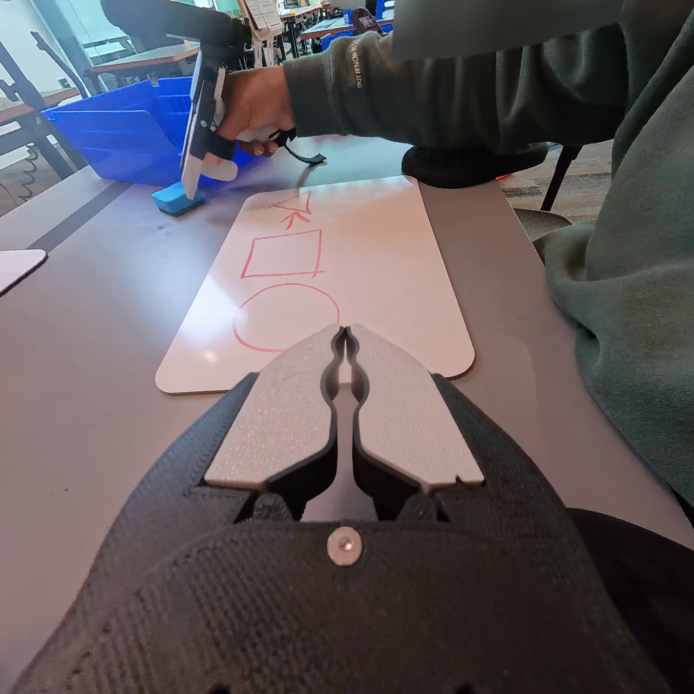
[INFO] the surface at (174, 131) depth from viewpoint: 61.8 centimetres
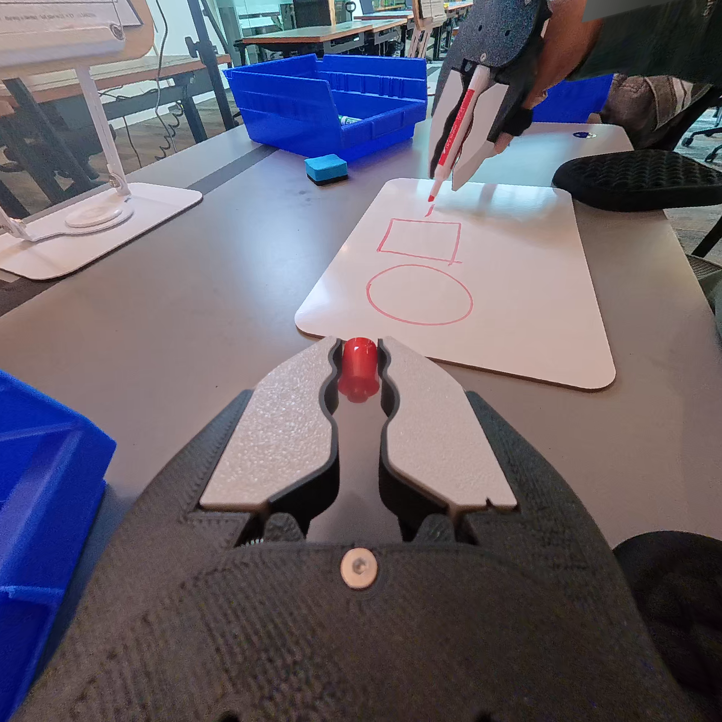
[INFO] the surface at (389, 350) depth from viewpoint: 11.6 centimetres
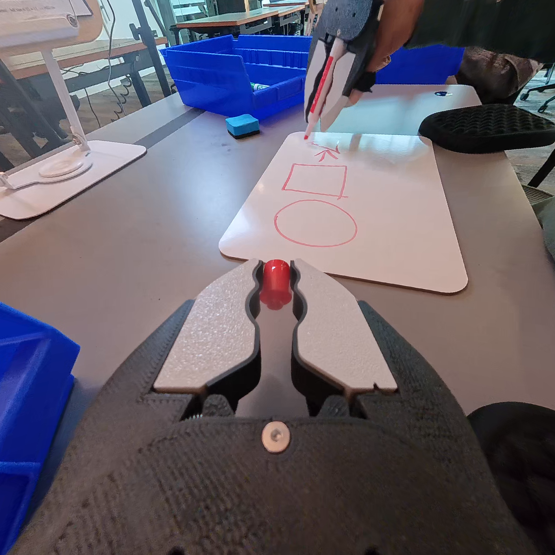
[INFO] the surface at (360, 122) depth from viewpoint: 43.4 centimetres
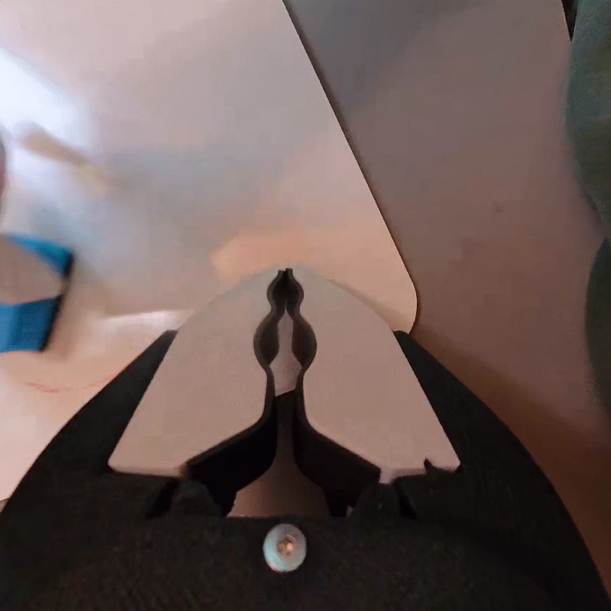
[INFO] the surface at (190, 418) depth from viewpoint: 7.2 centimetres
